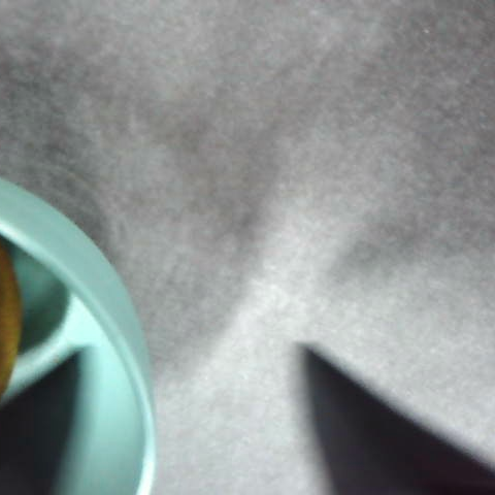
Fingertips to the mint-green bowl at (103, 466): how far? Use centimetres. Round it. Tell me briefly.
Answer:
About 4 centimeters straight-line.
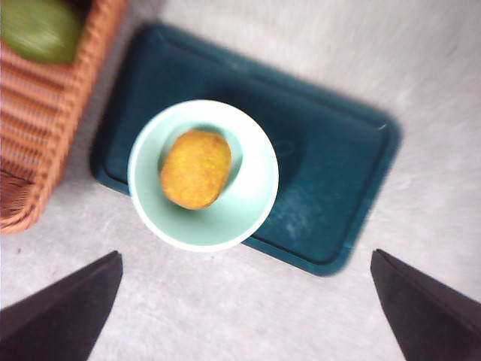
Fingertips to the green fruit: how far? Use centimetres. Round it. Tell me briefly.
Answer:
About 26 centimeters straight-line.
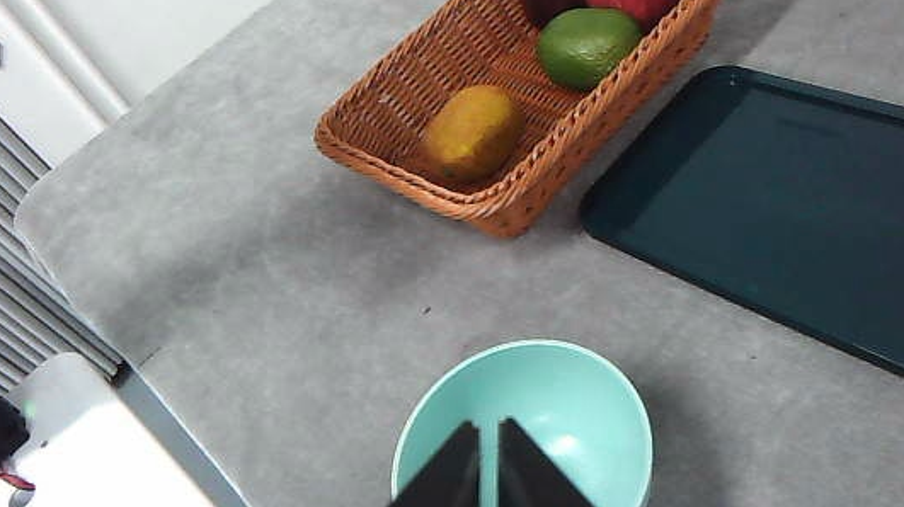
Fingertips to the green fruit at (583, 43): how far? Use centimetres. Round it. Tell me briefly.
Answer:
About 43 centimeters straight-line.
